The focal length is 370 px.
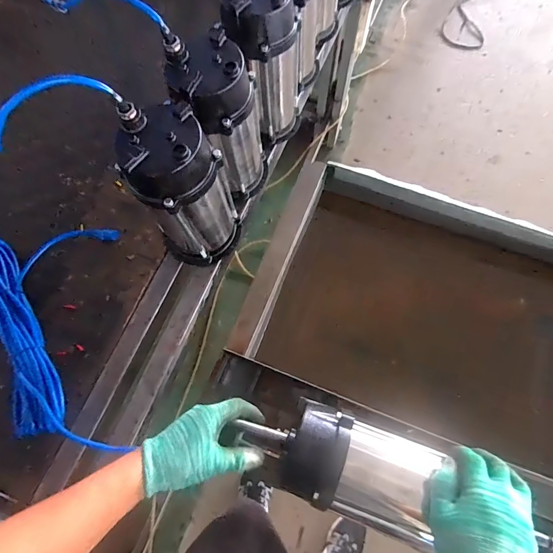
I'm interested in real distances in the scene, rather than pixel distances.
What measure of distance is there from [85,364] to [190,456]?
292 mm

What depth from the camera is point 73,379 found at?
0.60m

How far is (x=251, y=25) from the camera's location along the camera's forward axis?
57.5 cm

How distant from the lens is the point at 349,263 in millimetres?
885

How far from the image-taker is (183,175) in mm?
462

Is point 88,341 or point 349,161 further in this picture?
point 349,161

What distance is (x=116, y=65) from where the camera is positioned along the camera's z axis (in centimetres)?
86.0

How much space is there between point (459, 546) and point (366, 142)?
157.5 centimetres

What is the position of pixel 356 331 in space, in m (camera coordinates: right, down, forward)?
(0.191, 0.131, 0.872)

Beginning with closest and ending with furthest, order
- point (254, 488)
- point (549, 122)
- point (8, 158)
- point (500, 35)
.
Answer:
point (8, 158) < point (254, 488) < point (549, 122) < point (500, 35)

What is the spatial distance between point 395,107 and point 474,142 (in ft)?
1.31

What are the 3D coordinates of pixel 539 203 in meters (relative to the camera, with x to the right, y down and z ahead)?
(1.191, -0.329, 1.659)

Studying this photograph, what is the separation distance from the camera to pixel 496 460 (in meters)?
0.43

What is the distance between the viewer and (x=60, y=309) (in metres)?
0.64

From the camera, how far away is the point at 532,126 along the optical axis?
1627 millimetres

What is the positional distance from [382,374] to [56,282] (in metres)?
0.69

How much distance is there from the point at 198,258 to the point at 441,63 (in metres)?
1.85

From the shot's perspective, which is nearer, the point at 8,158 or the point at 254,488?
the point at 8,158

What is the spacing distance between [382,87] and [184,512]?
2.00 metres

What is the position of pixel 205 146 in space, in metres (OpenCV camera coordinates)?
(-0.095, -0.174, 0.493)

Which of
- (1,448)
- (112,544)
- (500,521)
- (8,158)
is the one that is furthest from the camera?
(112,544)

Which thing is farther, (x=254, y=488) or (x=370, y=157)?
(x=370, y=157)

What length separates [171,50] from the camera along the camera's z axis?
0.48 metres
